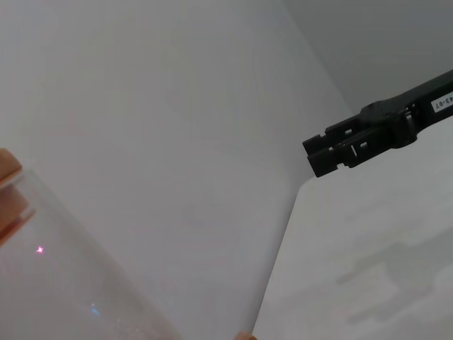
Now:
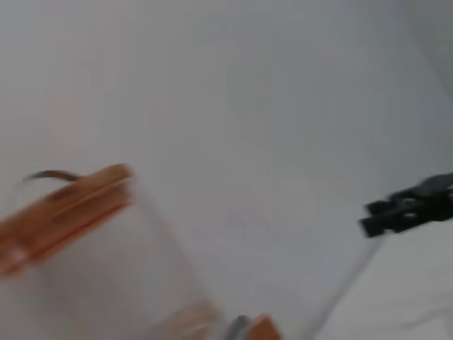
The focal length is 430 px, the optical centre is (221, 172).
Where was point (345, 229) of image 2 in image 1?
[263, 204]
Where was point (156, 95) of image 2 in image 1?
[14, 59]
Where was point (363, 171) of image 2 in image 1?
[267, 138]
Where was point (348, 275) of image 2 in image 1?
[277, 254]
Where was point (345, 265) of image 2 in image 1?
[272, 243]
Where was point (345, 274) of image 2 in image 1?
[273, 253]
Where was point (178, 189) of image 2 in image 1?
[72, 189]
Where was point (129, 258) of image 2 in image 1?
[20, 304]
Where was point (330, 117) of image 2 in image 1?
[226, 81]
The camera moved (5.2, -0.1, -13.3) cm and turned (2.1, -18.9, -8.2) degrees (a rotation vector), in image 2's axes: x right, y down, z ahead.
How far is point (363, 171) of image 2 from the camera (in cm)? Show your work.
Same point in image 1: (267, 138)
Lens distortion: small
Without the rotation = (267, 138) rotated by (-2.1, 18.9, 8.2) degrees = (425, 170)
Shift in x = 425 − 363 = 62 px
Pixels from centre = 425 − 221 = 204 px
Depth = (focal length × move right − pixels from centre × move ahead) ÷ shift = (430 × 5.2 − 204 × (-13.3)) ÷ 62 = (2236 − (-2713.2)) ÷ 62 = 4949.2 ÷ 62 = 79.8 cm
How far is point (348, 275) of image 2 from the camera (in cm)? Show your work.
Same point in image 1: (277, 254)
Lens distortion: small
Without the rotation = (277, 254) rotated by (-2.1, 18.9, 8.2) degrees = (419, 299)
Shift in x = 419 − 348 = 71 px
Pixels from centre = 419 − 221 = 198 px
Depth = (focal length × move right − pixels from centre × move ahead) ÷ shift = (430 × 5.2 − 198 × (-13.3)) ÷ 71 = (2236 − (-2633.4)) ÷ 71 = 4869.4 ÷ 71 = 68.6 cm
